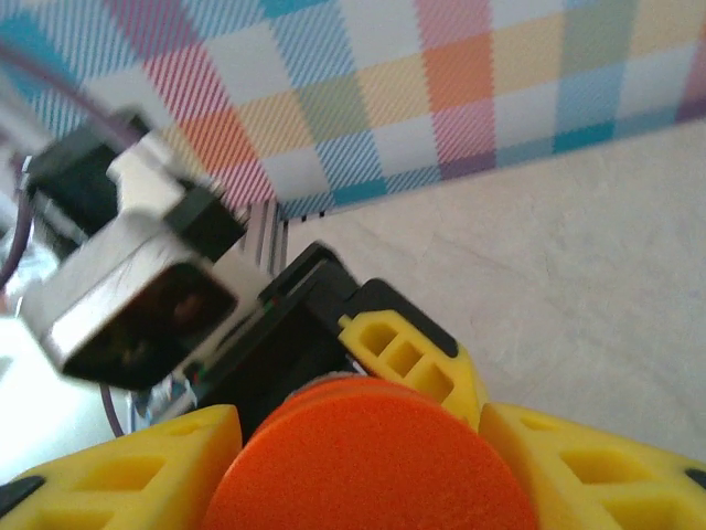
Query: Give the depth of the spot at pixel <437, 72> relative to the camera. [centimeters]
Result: It's 56.8 cm away.
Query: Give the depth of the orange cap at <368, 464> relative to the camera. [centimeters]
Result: It's 6.6 cm away.
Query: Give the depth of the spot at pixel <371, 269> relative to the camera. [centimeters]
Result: It's 53.9 cm away.
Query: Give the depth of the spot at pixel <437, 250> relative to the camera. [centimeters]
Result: It's 53.1 cm away.
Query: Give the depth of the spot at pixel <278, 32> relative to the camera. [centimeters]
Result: It's 52.4 cm away.
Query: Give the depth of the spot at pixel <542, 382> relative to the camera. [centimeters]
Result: It's 38.9 cm away.
